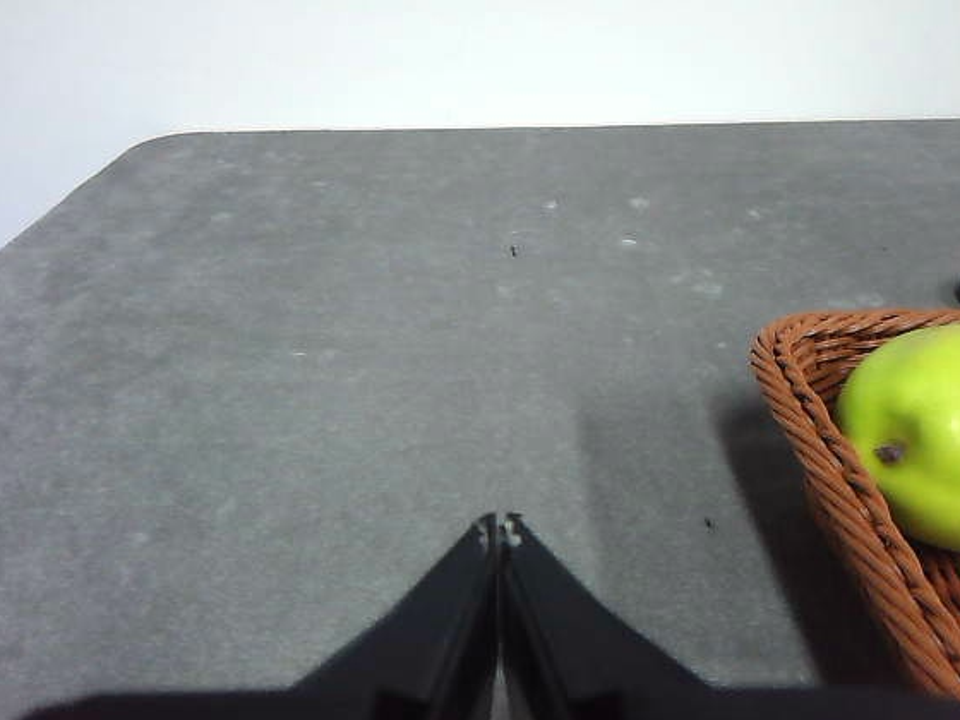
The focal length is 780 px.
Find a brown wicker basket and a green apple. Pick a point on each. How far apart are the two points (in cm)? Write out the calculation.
Brown wicker basket: pixel (924, 600), depth ≈ 18.4 cm
Green apple: pixel (936, 408), depth ≈ 23.1 cm
Difference in the image plane ≈ 5.2 cm
Depth difference = 23.1 - 18.4 = 4.7 cm
Straight-line distance = sqrt(difference in the image plane^2 + depth difference^2) = sqrt(5.2^2 + 4.7^2) = 7.0 cm
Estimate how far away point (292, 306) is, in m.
0.450
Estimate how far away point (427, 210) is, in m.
0.571
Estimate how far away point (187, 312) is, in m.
0.446
